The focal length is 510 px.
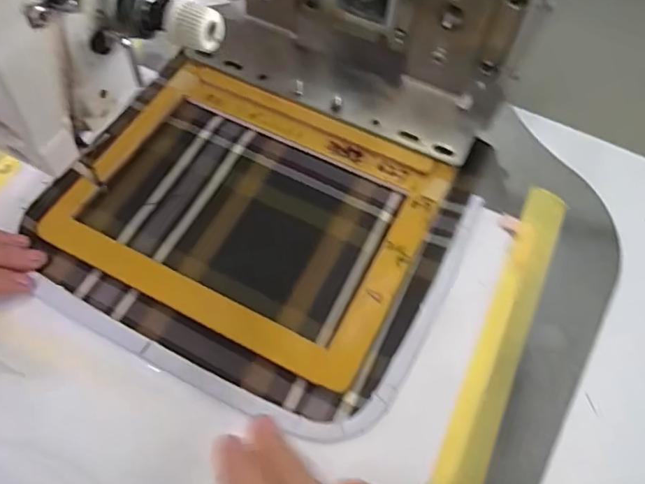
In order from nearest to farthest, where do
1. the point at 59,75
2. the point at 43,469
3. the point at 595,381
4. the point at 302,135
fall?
1. the point at 59,75
2. the point at 43,469
3. the point at 595,381
4. the point at 302,135

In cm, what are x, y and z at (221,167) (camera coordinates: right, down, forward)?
(-6.9, -5.1, 34.7)

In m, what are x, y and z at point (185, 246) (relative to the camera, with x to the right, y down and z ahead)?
(-0.086, 0.003, 0.319)

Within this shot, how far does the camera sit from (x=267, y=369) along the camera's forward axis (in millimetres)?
284

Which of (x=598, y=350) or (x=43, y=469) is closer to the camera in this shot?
(x=43, y=469)

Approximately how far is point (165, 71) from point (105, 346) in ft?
0.71

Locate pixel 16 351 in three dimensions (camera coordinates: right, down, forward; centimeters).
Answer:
(-17.0, 6.1, 28.4)

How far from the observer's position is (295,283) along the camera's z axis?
1.012 feet

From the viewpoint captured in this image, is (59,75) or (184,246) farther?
(184,246)

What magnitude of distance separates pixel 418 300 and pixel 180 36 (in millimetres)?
192

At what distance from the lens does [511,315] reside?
0.30 meters

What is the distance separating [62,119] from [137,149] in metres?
0.12

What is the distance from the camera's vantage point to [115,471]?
0.26 metres

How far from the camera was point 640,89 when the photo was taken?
39.7 centimetres

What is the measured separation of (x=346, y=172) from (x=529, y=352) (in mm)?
160

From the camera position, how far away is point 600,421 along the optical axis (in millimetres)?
275

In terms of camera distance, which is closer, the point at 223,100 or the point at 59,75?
the point at 59,75

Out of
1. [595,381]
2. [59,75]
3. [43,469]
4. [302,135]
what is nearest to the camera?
[59,75]

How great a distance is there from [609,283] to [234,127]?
0.27m

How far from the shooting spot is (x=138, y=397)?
0.895 ft

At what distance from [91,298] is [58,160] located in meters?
0.10

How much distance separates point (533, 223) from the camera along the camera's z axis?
0.33 m

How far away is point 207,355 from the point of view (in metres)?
0.29
